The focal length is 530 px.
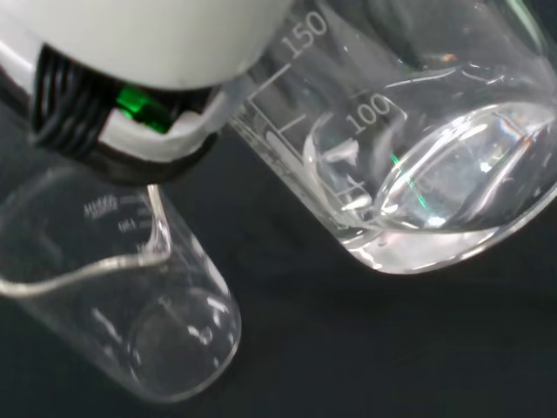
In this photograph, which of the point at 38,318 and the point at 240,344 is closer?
the point at 240,344

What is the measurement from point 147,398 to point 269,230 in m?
0.11

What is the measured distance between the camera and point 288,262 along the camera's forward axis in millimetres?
278

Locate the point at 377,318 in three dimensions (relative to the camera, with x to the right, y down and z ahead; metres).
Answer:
(0.044, 0.050, 0.243)

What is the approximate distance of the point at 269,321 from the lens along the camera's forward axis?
10.16 inches

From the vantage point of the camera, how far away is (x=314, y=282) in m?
0.27

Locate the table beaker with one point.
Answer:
(114, 288)

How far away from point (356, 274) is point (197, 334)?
8.4 centimetres

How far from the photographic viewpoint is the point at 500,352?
218mm

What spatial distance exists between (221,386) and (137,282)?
3.38 inches

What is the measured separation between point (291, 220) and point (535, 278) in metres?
0.12

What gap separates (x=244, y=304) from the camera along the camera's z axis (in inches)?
10.59

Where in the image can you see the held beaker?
(419, 147)

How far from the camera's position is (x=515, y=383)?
0.21 meters

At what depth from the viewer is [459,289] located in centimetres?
24.1

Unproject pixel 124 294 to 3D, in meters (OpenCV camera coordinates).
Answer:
(-0.086, 0.047, 0.295)

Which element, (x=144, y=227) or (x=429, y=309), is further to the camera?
(x=144, y=227)

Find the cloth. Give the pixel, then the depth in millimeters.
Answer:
(313, 349), 242 millimeters

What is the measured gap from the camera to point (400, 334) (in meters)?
0.23
